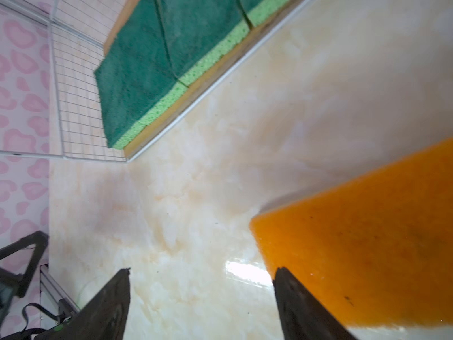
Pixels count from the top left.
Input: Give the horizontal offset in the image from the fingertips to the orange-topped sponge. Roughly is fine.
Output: 0.09 m right or so.
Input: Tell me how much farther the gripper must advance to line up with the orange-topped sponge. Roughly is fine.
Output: Something like 0.01 m.
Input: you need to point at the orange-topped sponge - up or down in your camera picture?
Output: It's up.
